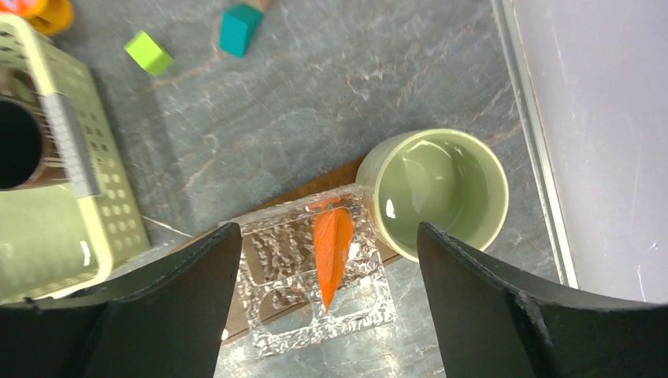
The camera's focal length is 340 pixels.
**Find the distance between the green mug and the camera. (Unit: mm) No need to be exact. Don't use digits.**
Three hundred twelve millimetres.

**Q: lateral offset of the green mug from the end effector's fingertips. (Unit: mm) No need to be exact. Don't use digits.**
Ninety-four millimetres right.

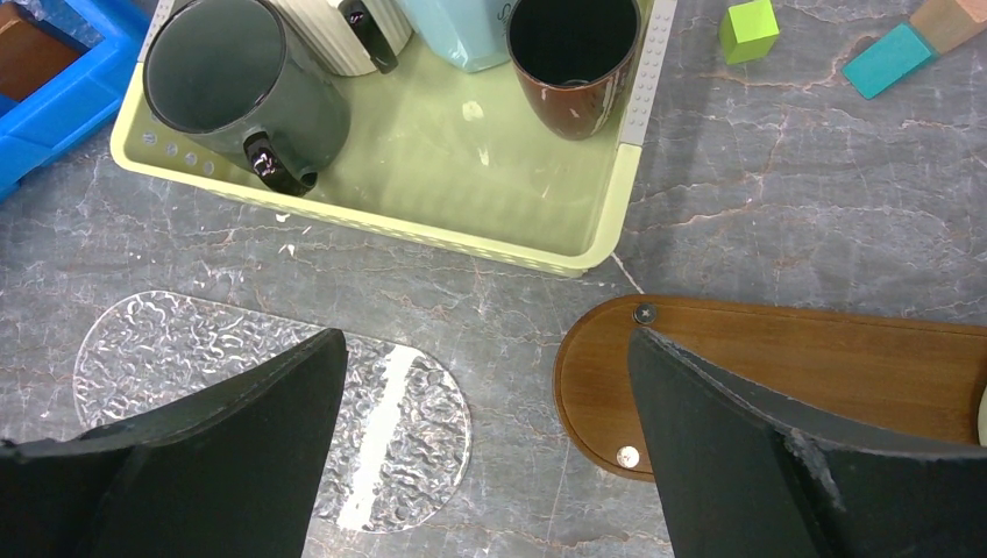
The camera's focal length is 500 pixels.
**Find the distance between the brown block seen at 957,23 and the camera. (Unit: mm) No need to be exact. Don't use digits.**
Two hundred eighty-three millimetres.

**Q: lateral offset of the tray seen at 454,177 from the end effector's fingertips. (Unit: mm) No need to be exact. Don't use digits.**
Twenty-three millimetres left.

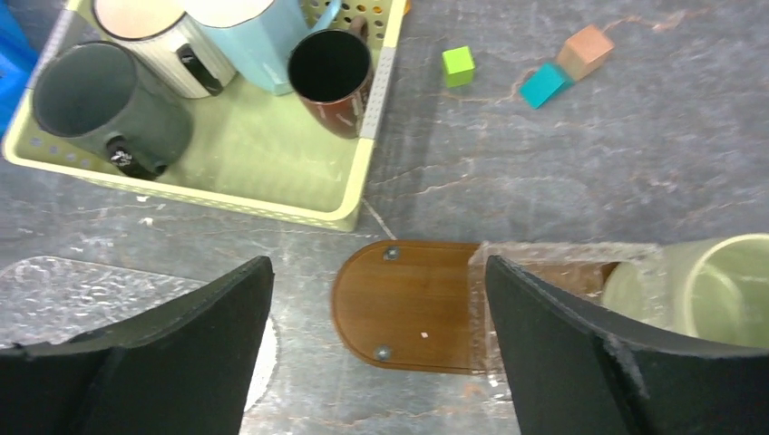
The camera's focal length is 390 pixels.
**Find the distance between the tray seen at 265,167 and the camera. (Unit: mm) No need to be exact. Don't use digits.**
Three hundred seventy-five millimetres.

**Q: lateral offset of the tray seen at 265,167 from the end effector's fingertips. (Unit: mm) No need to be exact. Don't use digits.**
One hundred eleven millimetres left.

